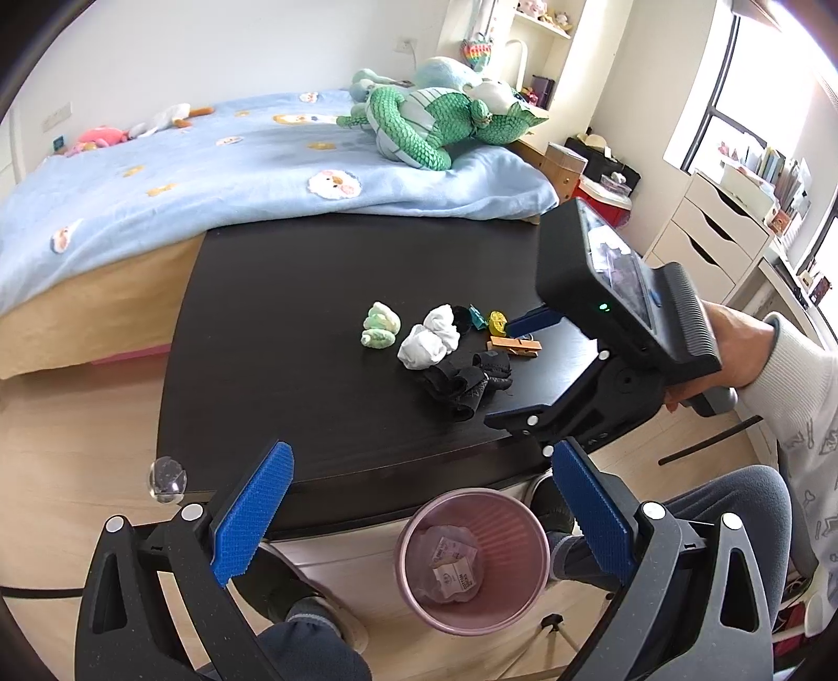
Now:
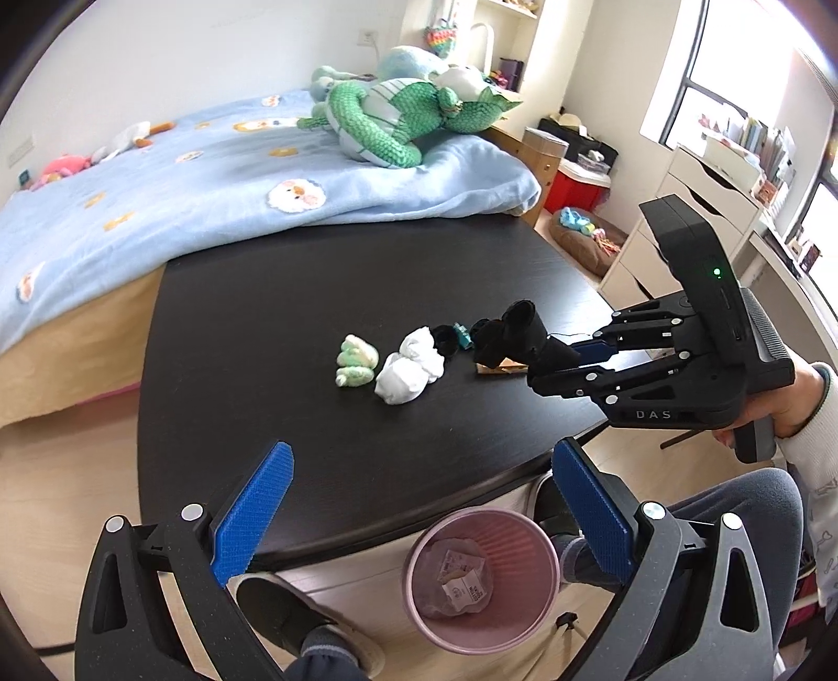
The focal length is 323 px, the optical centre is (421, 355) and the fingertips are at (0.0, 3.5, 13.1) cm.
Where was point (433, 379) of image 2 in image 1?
[450, 351]
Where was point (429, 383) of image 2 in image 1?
[447, 354]
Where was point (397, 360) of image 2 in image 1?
[421, 331]
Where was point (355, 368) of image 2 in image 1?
[379, 330]
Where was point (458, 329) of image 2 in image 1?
[472, 311]
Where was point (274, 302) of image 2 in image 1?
[309, 274]
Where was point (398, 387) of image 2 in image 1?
[422, 355]
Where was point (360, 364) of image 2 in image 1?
[384, 327]
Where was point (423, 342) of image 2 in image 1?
[445, 318]
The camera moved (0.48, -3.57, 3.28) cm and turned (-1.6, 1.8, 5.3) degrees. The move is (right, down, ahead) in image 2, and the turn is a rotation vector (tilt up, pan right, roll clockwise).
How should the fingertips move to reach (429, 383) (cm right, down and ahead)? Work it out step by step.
Match in image 1: (447, 354)
Lens distortion: small
Without the rotation = (447, 354) rotated by (1.6, -1.8, -5.3) degrees = (436, 343)
Parallax in y = 343 − 383 = -40 px
Pixels from centre = 343 − 355 = -12 px
Depth = (focal length × move down − pixels from centre × move ahead) / parallax = (323 × (-3.57) − (-12) × 3.28) / (-40) = (-1153.11 − (-39.36)) / (-40) = -1113.75 / (-40) = 27.8 cm
Right of the camera = (x − centre x) × depth / focal length = (429 − 421) × 27.8 / 323 = 0.7 cm
Down from the camera = (y − centre y) × depth / focal length = (383 − 355) × 27.8 / 323 = 2.4 cm
Offset = (right, down, depth) − fingertips = (0.7, 2.4, 27.8) − (0.0, 3.5, 13.1) = (0.7, -1.1, 14.7) cm
Would the fingertips close on that exact spot? no
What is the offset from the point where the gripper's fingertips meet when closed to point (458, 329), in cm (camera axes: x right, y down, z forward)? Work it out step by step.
Match in image 1: (472, 311)
Lens distortion: small
Without the rotation = (472, 311) rotated by (1.6, -1.8, -5.3) degrees = (457, 298)
Parallax in y = 298 − 329 = -31 px
Pixels from centre = 298 − 355 = -57 px
Depth = (focal length × move down − pixels from centre × move ahead) / parallax = (323 × (-3.57) − (-57) × 3.28) / (-31) = (-1153.11 − (-186.96)) / (-31) = -966.15 / (-31) = 31.2 cm
Right of the camera = (x − centre x) × depth / focal length = (458 − 421) × 31.2 / 323 = 3.6 cm
Down from the camera = (y − centre y) × depth / focal length = (329 − 355) × 31.2 / 323 = -2.5 cm
Offset = (right, down, depth) − fingertips = (3.6, -2.5, 31.2) − (0.0, 3.5, 13.1) = (3.6, -6.0, 18.1) cm
Would the fingertips close on that exact spot? no
